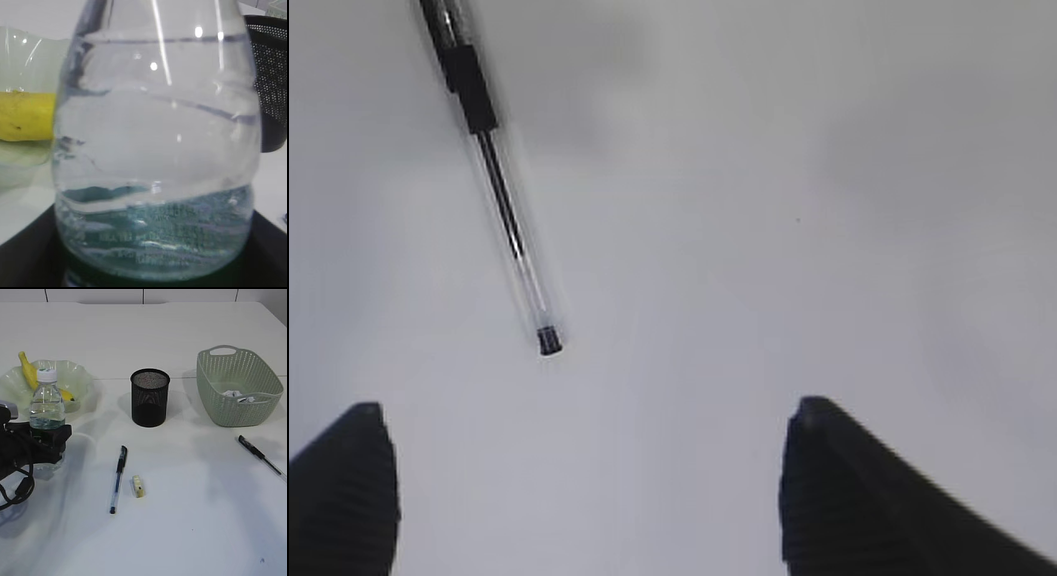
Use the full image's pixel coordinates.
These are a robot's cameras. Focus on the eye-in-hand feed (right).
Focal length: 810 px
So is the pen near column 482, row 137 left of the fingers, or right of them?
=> To center on the pen near column 482, row 137, the arm must translate left.
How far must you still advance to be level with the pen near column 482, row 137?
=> Along the gripper's pointing direction, the pen near column 482, row 137 lies ahead of the fingertips by 17.8 centimetres.
